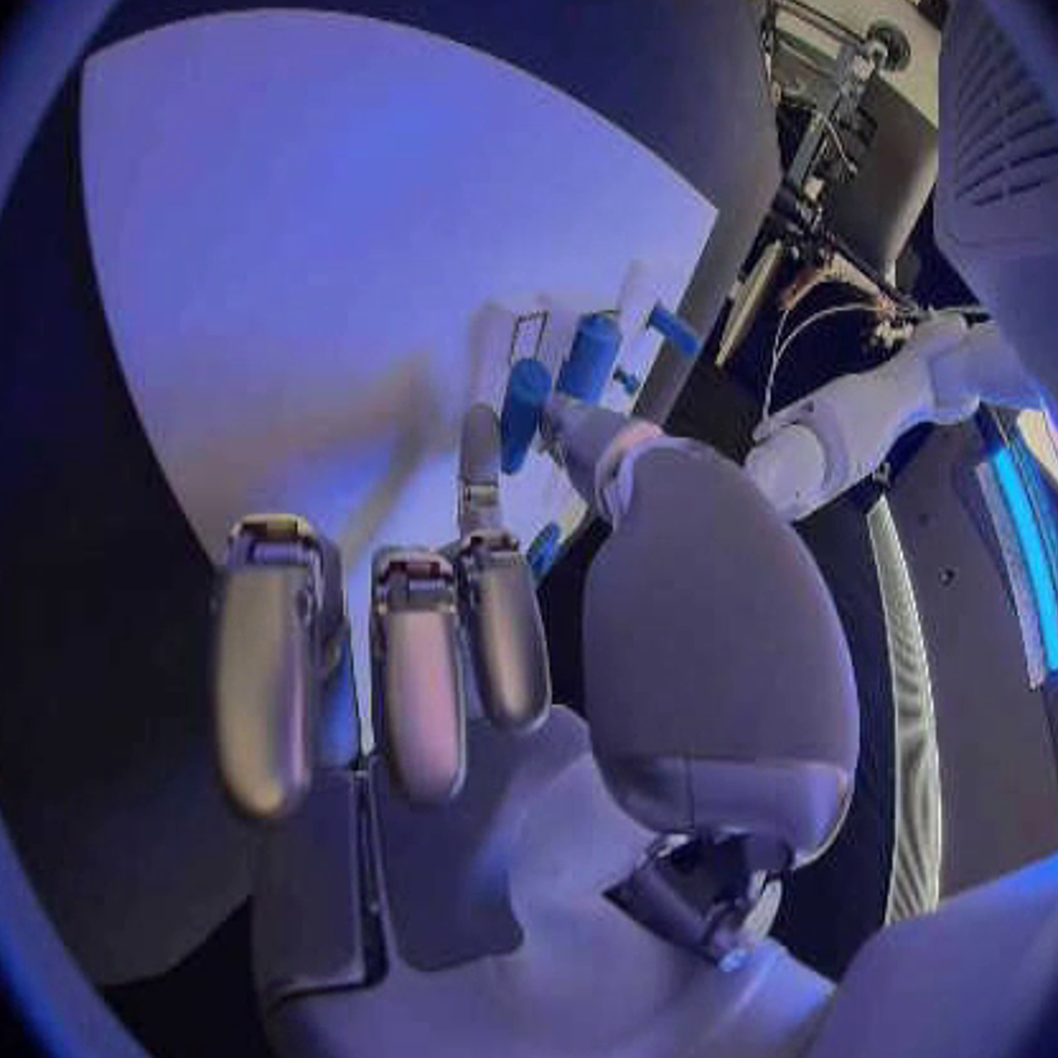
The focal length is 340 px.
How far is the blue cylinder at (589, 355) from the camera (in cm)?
15.9
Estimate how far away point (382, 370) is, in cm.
9.7
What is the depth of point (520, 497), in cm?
25.4
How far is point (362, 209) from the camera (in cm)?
6.4
